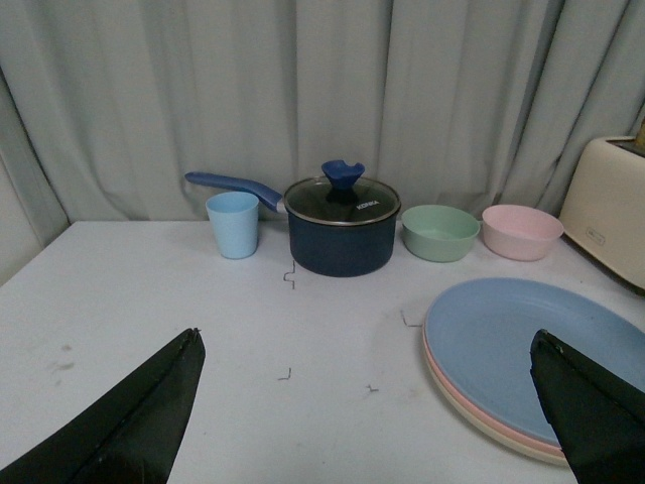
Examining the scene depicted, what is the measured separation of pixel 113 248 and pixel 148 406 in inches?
24.84

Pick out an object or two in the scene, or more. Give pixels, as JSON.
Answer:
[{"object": "blue plate", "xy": [523, 343]}]

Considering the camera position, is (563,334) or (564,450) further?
(563,334)

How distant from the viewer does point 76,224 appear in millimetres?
700

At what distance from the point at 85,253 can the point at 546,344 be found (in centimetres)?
67.3

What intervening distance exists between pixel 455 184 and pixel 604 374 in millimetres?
619

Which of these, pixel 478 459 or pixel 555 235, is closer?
pixel 478 459

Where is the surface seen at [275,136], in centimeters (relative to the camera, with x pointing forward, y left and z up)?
(60.7, 7.1, 16.8)

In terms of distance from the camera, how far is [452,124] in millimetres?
598

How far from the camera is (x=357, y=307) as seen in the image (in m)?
0.52

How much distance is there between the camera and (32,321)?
0.49 metres

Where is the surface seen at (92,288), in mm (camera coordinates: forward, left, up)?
(546, 315, -56)

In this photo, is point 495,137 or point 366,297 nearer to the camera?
point 366,297

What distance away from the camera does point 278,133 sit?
0.60 meters

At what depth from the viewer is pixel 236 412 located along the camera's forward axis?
0.38 meters

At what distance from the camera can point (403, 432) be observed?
0.36 meters

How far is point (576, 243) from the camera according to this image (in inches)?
26.07

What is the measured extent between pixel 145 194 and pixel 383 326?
443 mm
